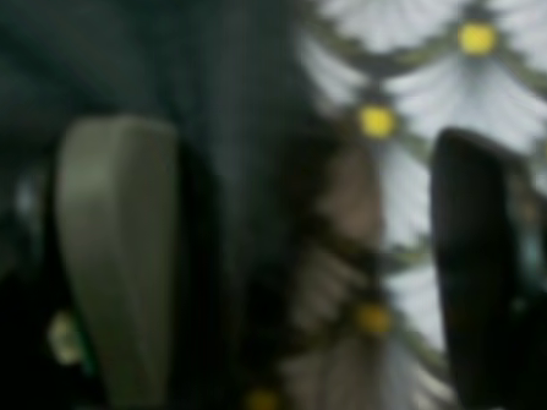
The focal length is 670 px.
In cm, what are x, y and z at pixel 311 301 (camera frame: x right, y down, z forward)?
(0.8, 2.0, 13.4)

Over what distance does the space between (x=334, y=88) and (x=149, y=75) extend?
0.037 metres

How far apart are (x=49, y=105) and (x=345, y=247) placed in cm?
6.2

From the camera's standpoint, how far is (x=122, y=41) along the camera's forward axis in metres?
0.120

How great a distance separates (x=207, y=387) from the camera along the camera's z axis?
0.434 ft

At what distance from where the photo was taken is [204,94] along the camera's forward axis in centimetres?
11.6

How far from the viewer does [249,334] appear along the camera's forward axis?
13.4 cm

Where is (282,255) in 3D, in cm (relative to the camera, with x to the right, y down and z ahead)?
(0.2, 1.0, 13.4)

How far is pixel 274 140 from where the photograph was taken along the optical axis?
126 mm

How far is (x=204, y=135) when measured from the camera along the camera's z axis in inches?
4.55

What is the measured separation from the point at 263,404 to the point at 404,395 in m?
0.028

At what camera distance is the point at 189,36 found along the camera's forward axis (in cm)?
11.8

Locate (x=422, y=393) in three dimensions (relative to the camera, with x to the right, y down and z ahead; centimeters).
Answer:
(3.0, 3.8, 13.4)

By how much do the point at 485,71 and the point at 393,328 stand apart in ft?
0.181

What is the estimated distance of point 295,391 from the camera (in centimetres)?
13.2

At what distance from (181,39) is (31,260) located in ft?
0.170

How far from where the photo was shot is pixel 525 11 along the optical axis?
5.29 inches
